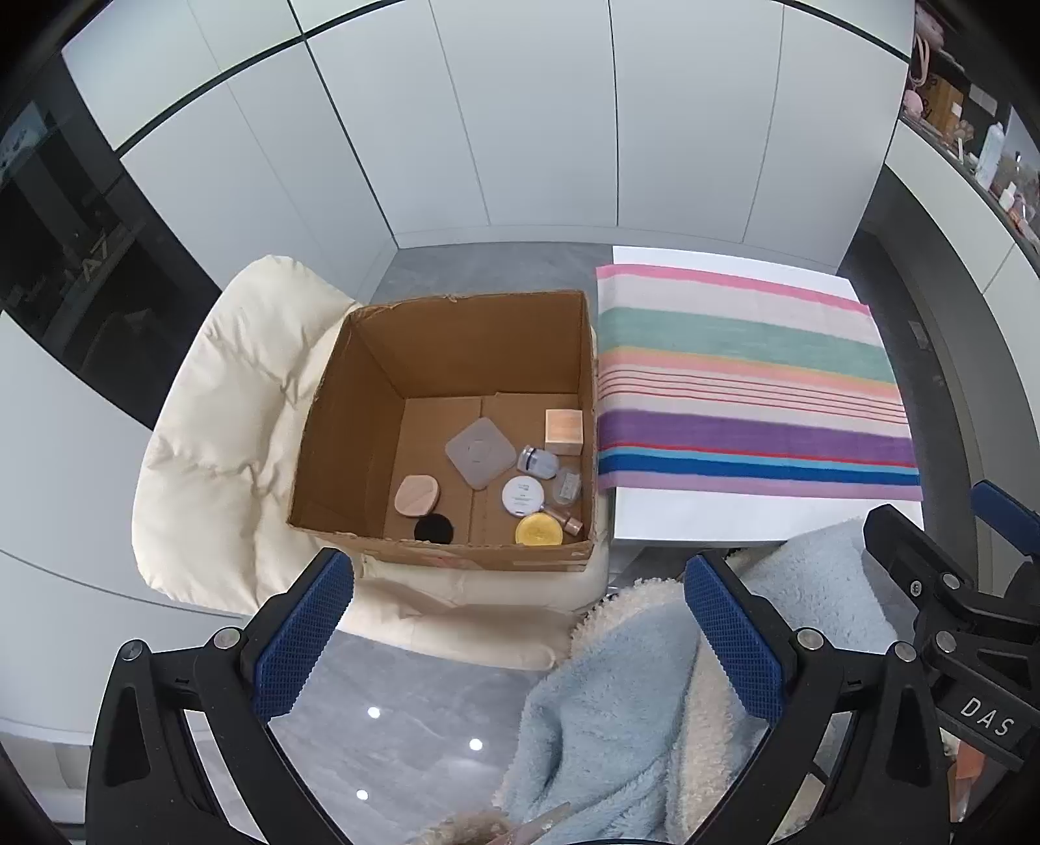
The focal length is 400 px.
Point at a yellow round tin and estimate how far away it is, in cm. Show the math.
Location: (538, 530)
Edge pixels: (515, 529), (561, 529)
Span in pixels = 561 − 515 = 46 px
Actual span ≈ 5.5 cm
Distance = focal length × actual span ÷ span in pixels = 400 × 5.5 ÷ 46 = 47.8 cm
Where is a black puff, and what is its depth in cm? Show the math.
Location: (434, 528)
Edge pixels: (414, 526), (454, 530)
Span in pixels = √((454 − 414)² + (530 − 526)²) = 40 px
Actual span ≈ 5.6 cm
Distance = focal length × actual span ÷ span in pixels = 400 × 5.6 ÷ 40 = 56.0 cm
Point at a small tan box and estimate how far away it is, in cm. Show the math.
Location: (564, 431)
Edge pixels: (563, 409), (563, 455)
Span in pixels = 455 − 409 = 46 px
Actual span ≈ 6.3 cm
Distance = focal length × actual span ÷ span in pixels = 400 × 6.3 ÷ 46 = 54.8 cm
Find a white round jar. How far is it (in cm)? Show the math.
Location: (524, 494)
Edge pixels: (502, 503), (542, 487)
Span in pixels = √((542 − 502)² + (503 − 487)²) = 43 px
Actual span ≈ 5.7 cm
Distance = focal length × actual span ÷ span in pixels = 400 × 5.7 ÷ 43 = 53.0 cm
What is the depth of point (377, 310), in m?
0.452
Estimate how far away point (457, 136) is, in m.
1.007
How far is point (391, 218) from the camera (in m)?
1.360
